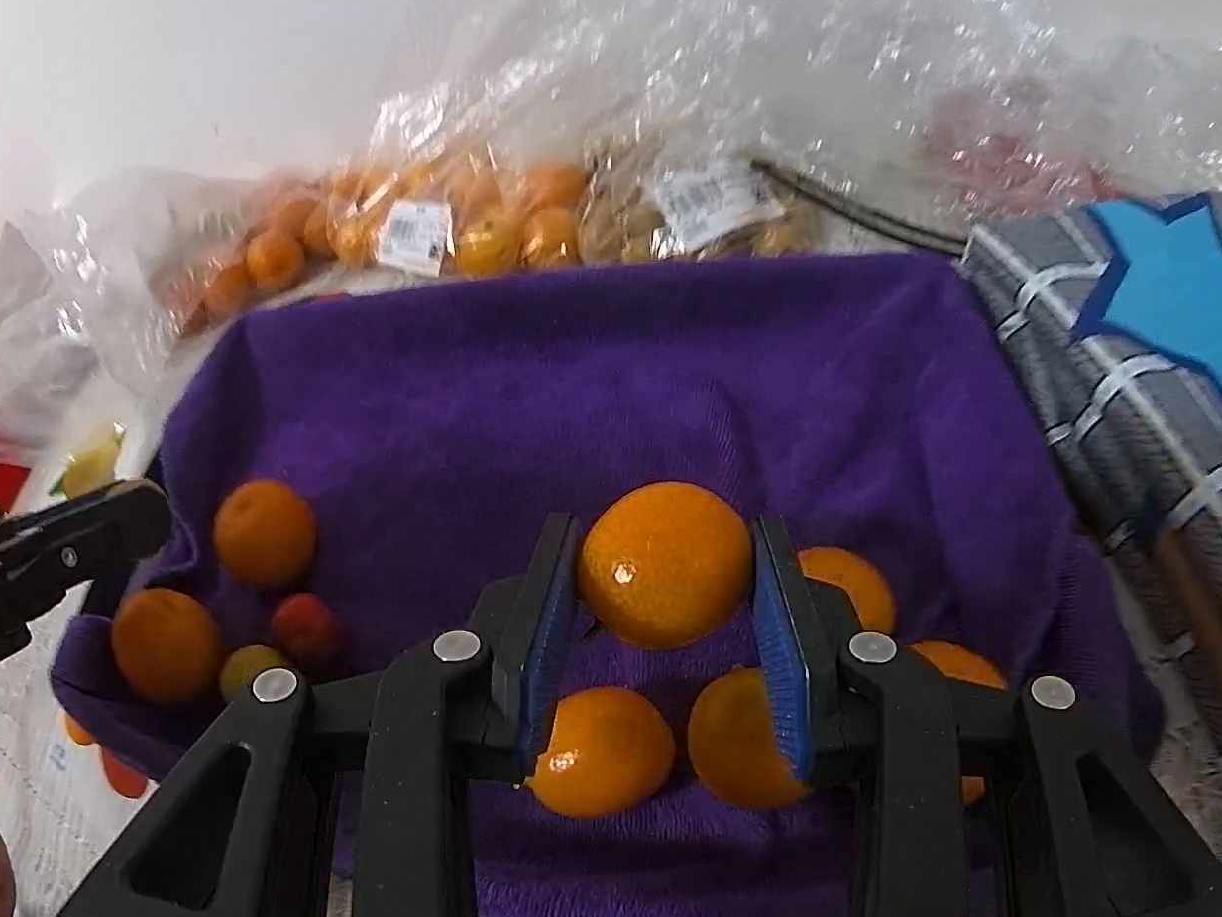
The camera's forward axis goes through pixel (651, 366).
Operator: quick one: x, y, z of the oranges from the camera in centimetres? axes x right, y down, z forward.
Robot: (-1.3, 8.1, 11.5)
